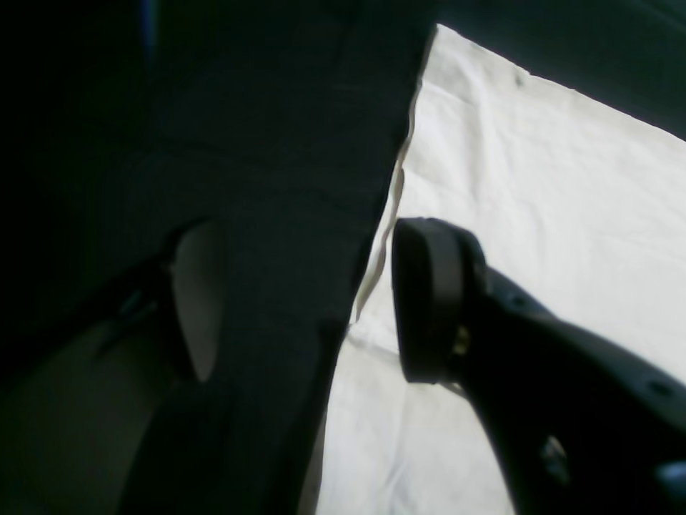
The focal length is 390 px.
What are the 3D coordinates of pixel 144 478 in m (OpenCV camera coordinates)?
(-0.112, 0.124, 0.210)

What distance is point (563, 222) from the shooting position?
0.29 m

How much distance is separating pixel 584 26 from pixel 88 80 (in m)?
0.38

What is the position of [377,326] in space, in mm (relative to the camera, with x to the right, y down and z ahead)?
(22, 44, 249)

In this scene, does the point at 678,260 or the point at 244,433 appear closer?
the point at 244,433

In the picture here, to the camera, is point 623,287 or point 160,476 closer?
point 160,476

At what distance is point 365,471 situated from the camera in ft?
0.77

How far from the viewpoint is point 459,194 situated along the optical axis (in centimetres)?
27.7

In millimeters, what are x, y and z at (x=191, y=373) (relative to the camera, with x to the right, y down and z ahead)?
(-37, 28, 92)

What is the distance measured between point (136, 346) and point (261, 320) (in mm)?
162

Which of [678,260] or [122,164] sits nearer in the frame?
[122,164]

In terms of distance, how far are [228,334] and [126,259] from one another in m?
0.07

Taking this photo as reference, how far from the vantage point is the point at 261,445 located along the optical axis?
0.737ft

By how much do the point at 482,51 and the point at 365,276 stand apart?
0.642ft

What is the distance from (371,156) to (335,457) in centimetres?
19.3

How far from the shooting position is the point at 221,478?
21.7 centimetres

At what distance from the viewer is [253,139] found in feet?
0.82

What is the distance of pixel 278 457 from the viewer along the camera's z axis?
22.5 cm

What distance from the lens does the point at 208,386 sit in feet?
0.73

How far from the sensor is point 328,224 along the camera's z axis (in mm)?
253

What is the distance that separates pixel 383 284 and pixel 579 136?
19.9cm
